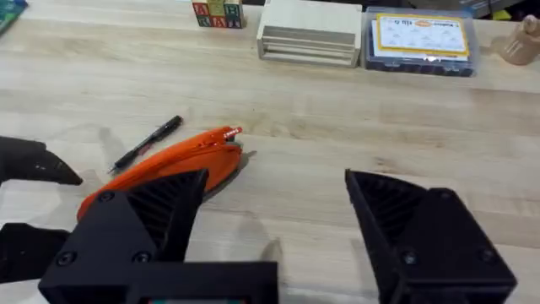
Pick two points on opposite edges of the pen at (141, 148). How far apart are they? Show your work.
Real size ≈ 14.3 cm
Endpoints: (109, 173), (181, 118)
Size in pixels = √((181 − 109)² + (173 − 118)²) = 91 px
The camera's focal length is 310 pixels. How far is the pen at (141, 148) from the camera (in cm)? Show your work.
Depth = focal length × real size / size in pixels = 310 × 14.3 / 91 = 48.7 cm
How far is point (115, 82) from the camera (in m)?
0.576
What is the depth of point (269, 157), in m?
0.500
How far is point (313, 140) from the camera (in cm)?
51.3
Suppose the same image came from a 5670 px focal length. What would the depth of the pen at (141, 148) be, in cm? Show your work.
Depth = focal length × real size / size in pixels = 5670 × 14.3 / 91 = 891.0 cm
